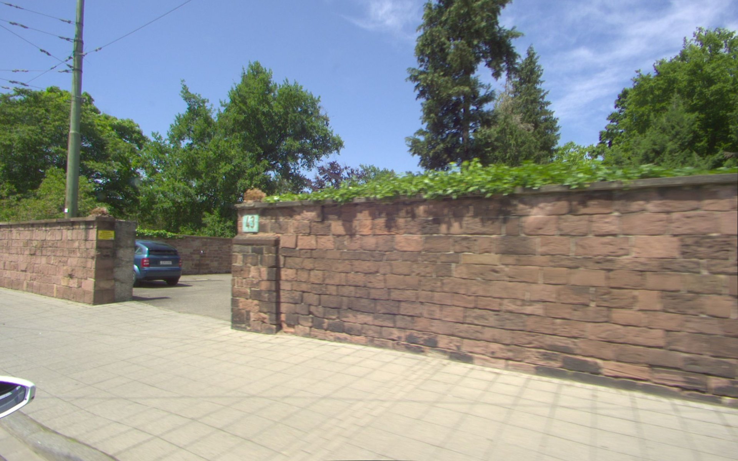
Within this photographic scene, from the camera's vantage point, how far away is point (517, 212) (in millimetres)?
4239

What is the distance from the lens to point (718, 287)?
3.33m

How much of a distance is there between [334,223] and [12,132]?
29.3 m

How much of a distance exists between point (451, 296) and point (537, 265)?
3.38 ft

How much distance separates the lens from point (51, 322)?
22.4 ft

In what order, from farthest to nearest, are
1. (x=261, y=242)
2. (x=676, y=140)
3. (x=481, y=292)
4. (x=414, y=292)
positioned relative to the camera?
(x=676, y=140) → (x=261, y=242) → (x=414, y=292) → (x=481, y=292)

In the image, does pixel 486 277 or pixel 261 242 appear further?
pixel 261 242

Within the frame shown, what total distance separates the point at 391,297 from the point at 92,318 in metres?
6.07

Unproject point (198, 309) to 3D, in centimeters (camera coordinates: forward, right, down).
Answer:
(840, -380, 154)

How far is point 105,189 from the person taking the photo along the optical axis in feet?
92.6

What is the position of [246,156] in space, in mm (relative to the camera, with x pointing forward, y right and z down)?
(34890, -11398, -7190)

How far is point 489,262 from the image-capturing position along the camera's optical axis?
173 inches

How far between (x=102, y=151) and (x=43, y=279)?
23600mm

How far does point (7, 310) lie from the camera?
25.6ft

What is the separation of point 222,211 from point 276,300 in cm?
2601

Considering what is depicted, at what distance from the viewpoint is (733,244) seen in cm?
330

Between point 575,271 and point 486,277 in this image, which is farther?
point 486,277

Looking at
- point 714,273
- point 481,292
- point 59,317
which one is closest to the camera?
point 714,273

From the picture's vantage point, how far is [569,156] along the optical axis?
7350 cm

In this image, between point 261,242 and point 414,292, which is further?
point 261,242

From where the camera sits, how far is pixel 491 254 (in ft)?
14.4

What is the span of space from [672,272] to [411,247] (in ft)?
8.78

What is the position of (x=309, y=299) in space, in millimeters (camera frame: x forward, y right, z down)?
(5778, -919, 917)
